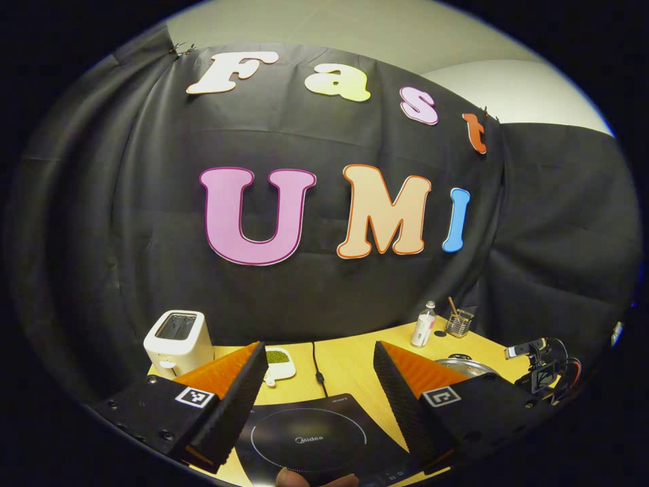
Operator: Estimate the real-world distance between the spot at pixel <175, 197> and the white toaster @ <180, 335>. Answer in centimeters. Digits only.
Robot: 38.7
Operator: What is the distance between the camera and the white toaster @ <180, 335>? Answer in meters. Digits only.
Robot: 0.343
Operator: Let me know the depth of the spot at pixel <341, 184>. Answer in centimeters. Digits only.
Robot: 57.4
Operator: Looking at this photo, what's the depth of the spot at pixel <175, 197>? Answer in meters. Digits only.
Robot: 0.457
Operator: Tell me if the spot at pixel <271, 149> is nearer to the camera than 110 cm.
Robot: Yes
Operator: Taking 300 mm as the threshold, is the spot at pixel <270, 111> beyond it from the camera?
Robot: Yes
